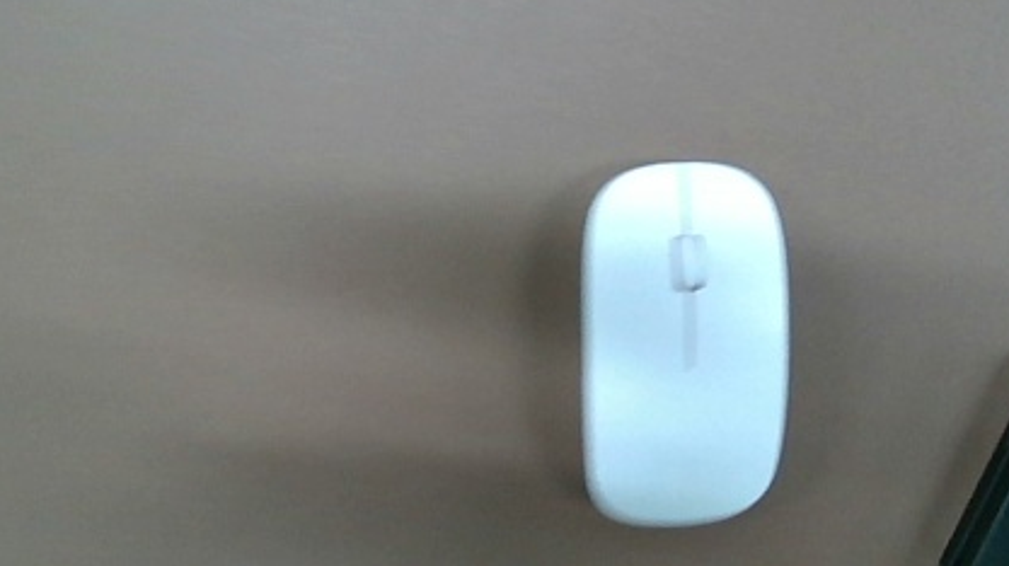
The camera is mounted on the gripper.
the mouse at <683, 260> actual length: 112 millimeters
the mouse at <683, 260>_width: 60 millimeters
